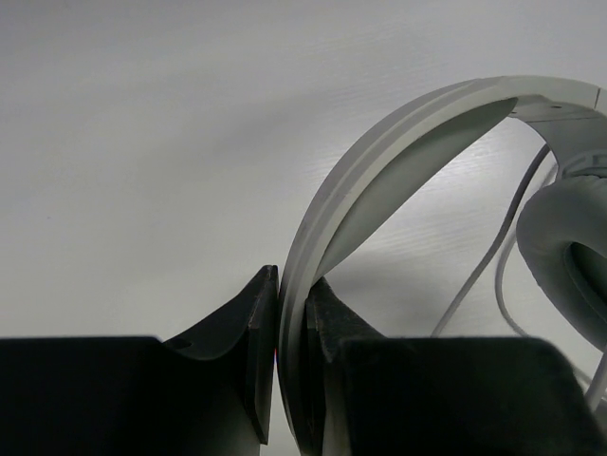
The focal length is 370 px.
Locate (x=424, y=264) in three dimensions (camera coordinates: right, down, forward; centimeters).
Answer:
(10.6, 2.8, 33.2)

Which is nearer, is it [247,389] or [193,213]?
[247,389]

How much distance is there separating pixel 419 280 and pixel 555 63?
0.814 feet

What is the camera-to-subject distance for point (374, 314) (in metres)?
0.33

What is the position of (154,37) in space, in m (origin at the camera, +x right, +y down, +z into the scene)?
(-0.149, -0.192, 0.361)

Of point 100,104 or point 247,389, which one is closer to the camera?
point 247,389

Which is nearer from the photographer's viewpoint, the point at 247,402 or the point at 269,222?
the point at 247,402

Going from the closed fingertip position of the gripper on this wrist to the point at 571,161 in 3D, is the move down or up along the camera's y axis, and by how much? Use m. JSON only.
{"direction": "up", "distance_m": 0.046}

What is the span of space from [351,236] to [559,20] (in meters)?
0.39

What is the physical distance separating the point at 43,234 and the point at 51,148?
82mm

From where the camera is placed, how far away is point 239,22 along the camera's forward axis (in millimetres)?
362

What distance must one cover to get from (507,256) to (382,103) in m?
0.18

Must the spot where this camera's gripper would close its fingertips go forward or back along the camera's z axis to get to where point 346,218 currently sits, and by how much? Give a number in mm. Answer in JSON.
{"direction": "back", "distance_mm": 32}

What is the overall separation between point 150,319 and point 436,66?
1.167ft

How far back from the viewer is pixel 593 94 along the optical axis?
124 millimetres

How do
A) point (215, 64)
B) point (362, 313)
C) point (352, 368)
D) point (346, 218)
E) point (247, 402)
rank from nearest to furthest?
point (352, 368)
point (247, 402)
point (346, 218)
point (362, 313)
point (215, 64)

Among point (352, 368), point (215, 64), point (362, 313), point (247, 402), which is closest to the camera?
point (352, 368)

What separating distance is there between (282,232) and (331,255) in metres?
0.22

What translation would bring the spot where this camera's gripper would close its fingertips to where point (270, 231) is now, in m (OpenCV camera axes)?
(-0.026, -0.018, 0.187)

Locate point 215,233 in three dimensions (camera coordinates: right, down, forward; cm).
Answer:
(-8.2, 0.0, 33.7)

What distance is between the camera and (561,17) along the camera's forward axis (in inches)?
14.06

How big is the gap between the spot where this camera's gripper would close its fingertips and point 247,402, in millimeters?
77

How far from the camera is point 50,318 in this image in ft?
1.08

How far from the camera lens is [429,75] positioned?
35.2 cm

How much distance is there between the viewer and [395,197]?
125 mm

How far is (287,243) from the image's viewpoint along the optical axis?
0.34 metres

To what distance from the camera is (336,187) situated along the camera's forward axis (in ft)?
0.38
